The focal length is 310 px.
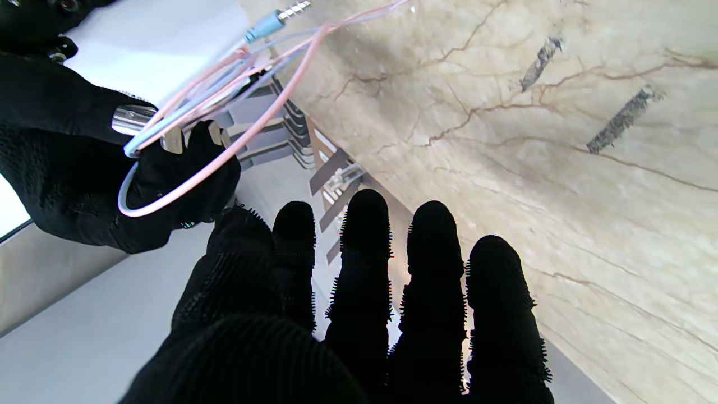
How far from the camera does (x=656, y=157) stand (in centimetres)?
15.4

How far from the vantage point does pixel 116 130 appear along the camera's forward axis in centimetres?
12.7

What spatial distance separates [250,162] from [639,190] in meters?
0.835

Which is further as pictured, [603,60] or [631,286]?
[631,286]

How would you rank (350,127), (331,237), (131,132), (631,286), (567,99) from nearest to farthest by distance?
(131,132) → (567,99) → (631,286) → (350,127) → (331,237)

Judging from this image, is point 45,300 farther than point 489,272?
Yes

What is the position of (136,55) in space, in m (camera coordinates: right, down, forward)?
(-0.882, -0.648, 1.250)

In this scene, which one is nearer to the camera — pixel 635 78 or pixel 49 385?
pixel 635 78

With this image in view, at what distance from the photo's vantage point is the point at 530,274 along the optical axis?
1.092 ft

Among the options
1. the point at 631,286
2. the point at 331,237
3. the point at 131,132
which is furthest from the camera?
the point at 331,237

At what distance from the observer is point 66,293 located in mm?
699

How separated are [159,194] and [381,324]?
115mm

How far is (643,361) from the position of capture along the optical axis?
25.6 centimetres

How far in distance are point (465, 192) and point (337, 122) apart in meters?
0.352

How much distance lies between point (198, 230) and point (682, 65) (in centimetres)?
77.5

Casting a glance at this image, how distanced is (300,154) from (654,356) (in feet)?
2.474

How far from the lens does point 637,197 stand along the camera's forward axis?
17.7 centimetres

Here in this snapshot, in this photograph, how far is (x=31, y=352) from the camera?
628 mm

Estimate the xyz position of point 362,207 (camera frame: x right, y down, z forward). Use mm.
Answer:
(4, -2, 117)

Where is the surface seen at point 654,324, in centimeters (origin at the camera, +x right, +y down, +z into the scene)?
(22.4, 8.2, 22.2)

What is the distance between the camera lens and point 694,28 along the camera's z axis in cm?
11.5

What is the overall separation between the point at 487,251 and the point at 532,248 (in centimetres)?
23.9

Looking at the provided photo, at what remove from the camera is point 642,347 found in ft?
0.813
